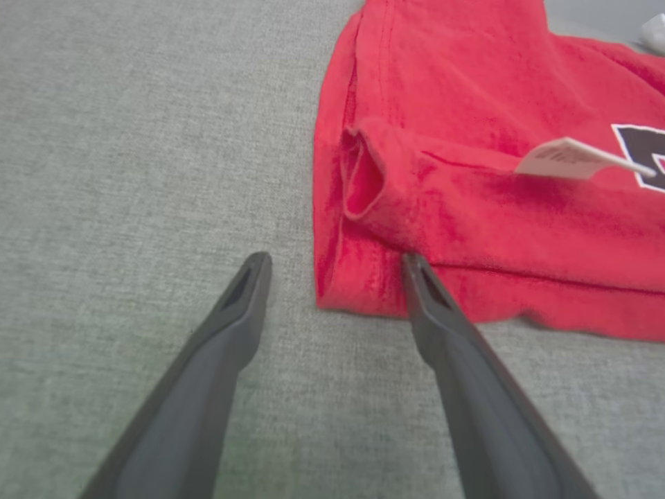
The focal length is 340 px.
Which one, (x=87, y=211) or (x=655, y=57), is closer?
(x=87, y=211)

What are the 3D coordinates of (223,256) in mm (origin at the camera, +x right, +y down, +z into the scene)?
(-35, 2, 112)

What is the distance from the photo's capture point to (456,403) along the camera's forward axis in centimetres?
6.7

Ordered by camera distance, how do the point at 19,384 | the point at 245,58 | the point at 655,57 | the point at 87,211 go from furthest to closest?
the point at 655,57 → the point at 245,58 → the point at 87,211 → the point at 19,384

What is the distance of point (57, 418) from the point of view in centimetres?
9.0

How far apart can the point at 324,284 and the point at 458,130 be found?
0.089 metres

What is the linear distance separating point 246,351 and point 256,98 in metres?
0.110

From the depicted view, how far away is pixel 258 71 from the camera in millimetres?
154

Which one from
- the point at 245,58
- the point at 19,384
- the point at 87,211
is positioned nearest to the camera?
the point at 19,384

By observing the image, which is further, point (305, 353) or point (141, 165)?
point (141, 165)

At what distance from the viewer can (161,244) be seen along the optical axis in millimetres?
111

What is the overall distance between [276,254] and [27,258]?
77 millimetres

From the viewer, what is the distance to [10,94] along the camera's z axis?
0.133m

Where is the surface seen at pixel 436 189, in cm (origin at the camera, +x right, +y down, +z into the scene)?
(3.5, -2.1, 11.3)

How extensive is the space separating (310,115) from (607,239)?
12.6 centimetres

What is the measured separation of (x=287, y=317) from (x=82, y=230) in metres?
0.073

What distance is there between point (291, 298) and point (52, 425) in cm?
7.0

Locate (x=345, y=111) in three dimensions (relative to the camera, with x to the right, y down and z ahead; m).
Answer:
(0.006, -0.059, 0.142)

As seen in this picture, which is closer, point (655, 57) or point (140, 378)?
point (140, 378)

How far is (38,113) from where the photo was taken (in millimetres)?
130

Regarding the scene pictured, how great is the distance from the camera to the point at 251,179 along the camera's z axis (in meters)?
0.126

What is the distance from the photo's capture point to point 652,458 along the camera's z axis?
0.100 metres

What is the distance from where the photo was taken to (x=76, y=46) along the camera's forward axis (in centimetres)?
15.0
